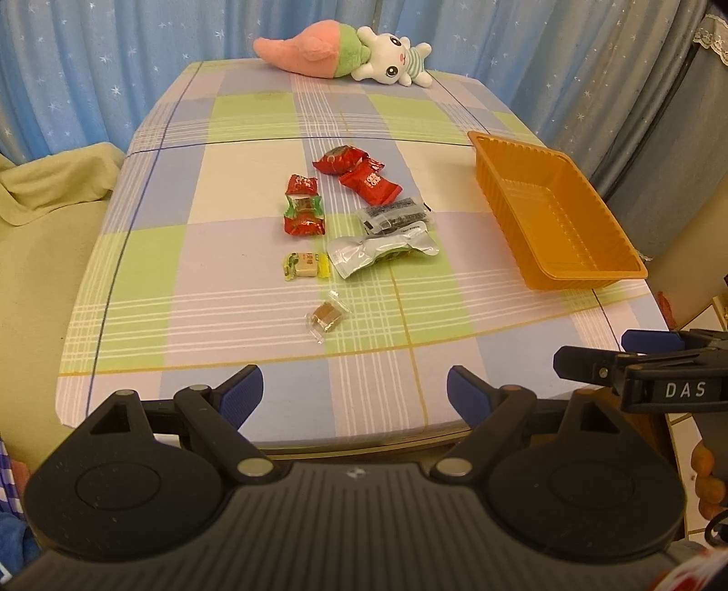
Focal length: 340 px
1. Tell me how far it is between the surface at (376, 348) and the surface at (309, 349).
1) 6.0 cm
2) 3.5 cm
1
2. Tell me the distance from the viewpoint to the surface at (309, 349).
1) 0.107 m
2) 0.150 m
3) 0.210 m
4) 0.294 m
4
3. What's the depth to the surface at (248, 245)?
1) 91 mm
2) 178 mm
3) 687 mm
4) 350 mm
4
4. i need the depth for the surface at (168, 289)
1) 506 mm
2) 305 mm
2
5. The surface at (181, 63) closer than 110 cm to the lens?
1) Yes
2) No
1
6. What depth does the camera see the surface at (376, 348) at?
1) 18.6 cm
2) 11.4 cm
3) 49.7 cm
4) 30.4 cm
4
